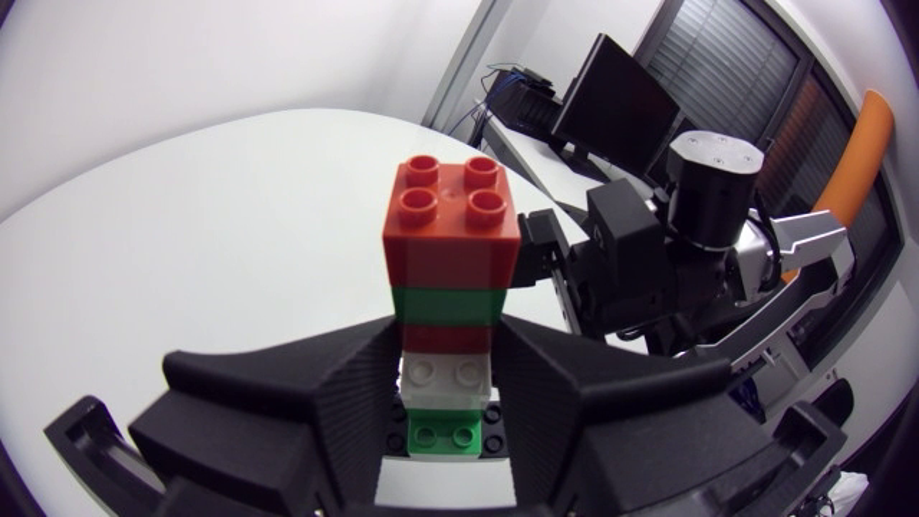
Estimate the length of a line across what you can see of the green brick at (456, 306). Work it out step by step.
Actual size ≈ 3.1 cm
Endpoints: (395, 305), (501, 308)
Apparent size = √((501 - 395)² + (308 - 305)²) = 106 px
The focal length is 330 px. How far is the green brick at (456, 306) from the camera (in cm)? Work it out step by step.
Depth = focal length · actual size / apparent size = 330 · 3.1 / 106 = 9.7 cm
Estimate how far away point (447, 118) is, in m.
0.905
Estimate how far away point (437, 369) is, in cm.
10.7
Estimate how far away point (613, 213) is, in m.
0.145
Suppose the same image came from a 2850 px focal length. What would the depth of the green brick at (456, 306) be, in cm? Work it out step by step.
Depth = focal length · actual size / apparent size = 2850 · 3.1 / 106 = 83.3 cm
